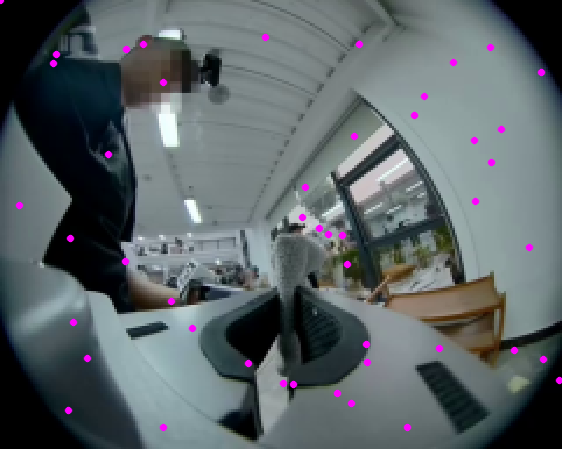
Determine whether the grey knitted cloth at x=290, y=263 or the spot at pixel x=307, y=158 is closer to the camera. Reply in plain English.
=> the grey knitted cloth at x=290, y=263
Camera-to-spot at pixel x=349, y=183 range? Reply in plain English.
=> 1.50m.
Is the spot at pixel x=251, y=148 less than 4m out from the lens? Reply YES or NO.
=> YES.
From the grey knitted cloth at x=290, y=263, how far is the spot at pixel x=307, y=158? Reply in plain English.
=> 2.22m or so.
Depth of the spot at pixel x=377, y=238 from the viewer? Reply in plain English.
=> Depth: 1.22m.
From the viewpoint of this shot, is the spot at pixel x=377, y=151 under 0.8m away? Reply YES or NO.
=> NO.
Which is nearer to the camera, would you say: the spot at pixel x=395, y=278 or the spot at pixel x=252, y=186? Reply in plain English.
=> The spot at pixel x=395, y=278 is closer.
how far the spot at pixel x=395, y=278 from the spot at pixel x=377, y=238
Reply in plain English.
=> It comes to 0.92m.
